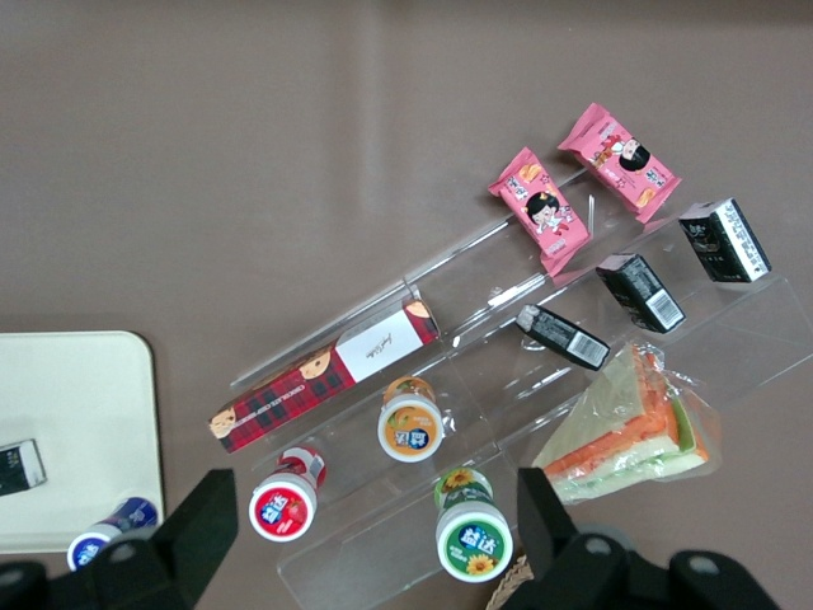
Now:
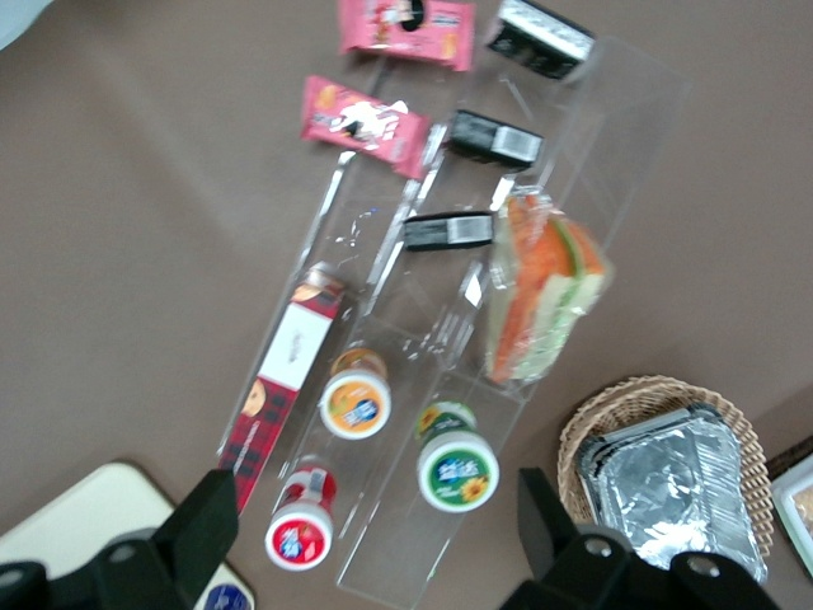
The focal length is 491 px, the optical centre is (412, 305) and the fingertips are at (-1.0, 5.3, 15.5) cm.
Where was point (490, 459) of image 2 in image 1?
[509, 548]
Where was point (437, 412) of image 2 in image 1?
[471, 478]
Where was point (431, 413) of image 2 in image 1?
[464, 475]
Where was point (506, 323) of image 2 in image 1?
[585, 445]
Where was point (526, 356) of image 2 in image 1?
[576, 480]
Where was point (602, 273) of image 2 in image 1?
[706, 460]
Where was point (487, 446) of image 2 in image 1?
[510, 535]
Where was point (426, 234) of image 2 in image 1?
[552, 330]
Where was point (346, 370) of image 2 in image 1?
[418, 395]
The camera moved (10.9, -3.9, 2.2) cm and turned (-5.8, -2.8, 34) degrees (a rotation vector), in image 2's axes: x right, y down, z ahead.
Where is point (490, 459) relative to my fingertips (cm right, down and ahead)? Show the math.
In image 1: (509, 548)
Lens distortion: small
Without the rotation = (509, 548) rotated by (5.8, 2.8, -34) degrees = (633, 396)
Parallax in x = 633 - 490 = 143 px
Pixels from centre = 633 - 412 = 221 px
Depth = (focal length * move right - pixels from centre * move ahead) / parallax = (491 * 10.9 - 221 * 2.2) / 143 = (5351.9 - 486.2) / 143 = 4865.7 / 143 = 34.0 cm
Right of the camera = (x - centre x) * depth / focal length = (490 - 412) * 34.0 / 491 = 5.4 cm
Down from the camera = (y - centre y) * depth / focal length = (459 - 305) * 34.0 / 491 = 10.7 cm
From the fingertips = (right, down, depth) - fingertips = (5.4, 10.7, 34.0) - (-1.0, 5.3, 15.5) = (6.4, 5.4, 18.5) cm
Between the fingers? no
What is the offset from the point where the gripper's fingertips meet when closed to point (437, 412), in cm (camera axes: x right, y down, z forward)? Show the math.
In image 1: (471, 478)
Lens distortion: small
Without the rotation = (471, 478) rotated by (5.8, 2.8, -34) degrees = (564, 360)
Parallax in x = 564 - 437 = 127 px
Pixels from centre = 564 - 412 = 152 px
Depth = (focal length * move right - pixels from centre * move ahead) / parallax = (491 * 10.9 - 152 * 2.2) / 127 = (5351.9 - 334.4) / 127 = 5017.5 / 127 = 39.5 cm
Right of the camera = (x - centre x) * depth / focal length = (437 - 412) * 39.5 / 491 = 2.0 cm
Down from the camera = (y - centre y) * depth / focal length = (412 - 305) * 39.5 / 491 = 8.6 cm
From the fingertips = (right, down, depth) - fingertips = (2.0, 8.6, 39.5) - (-1.0, 5.3, 15.5) = (3.0, 3.3, 24.0) cm
Between the fingers? no
